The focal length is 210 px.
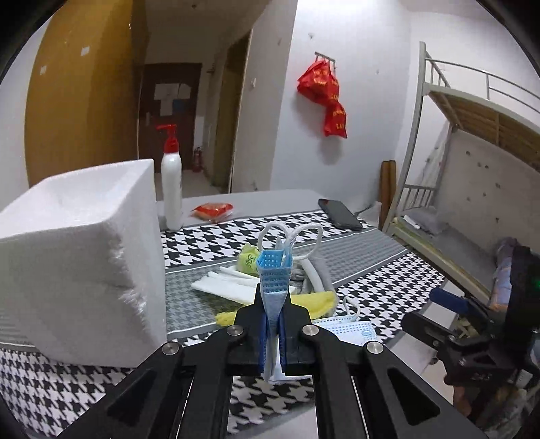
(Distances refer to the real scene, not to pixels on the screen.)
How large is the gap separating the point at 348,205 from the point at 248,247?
1.946m

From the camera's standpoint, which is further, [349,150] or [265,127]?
[349,150]

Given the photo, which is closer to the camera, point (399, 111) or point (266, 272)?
point (266, 272)

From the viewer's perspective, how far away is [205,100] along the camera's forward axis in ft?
10.516

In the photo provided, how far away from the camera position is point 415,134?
104.0 centimetres

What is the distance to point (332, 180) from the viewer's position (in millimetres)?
1773

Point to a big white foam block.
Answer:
(83, 254)

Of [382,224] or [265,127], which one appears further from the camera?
[382,224]

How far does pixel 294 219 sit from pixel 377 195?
2.146 meters

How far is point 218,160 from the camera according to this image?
2.778 meters

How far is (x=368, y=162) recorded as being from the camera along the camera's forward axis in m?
1.899

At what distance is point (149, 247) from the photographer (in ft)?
0.585

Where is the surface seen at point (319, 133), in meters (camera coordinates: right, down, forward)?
(0.383, -0.675, 1.492)

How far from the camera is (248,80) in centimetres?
167.0

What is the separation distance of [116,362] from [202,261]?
8.05 inches

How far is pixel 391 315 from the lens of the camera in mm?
243

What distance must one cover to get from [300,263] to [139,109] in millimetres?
3858

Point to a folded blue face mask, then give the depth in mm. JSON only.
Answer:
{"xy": [274, 271], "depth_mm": 82}

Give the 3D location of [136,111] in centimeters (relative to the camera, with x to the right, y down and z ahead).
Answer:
(-216.7, -181.7, 256.2)
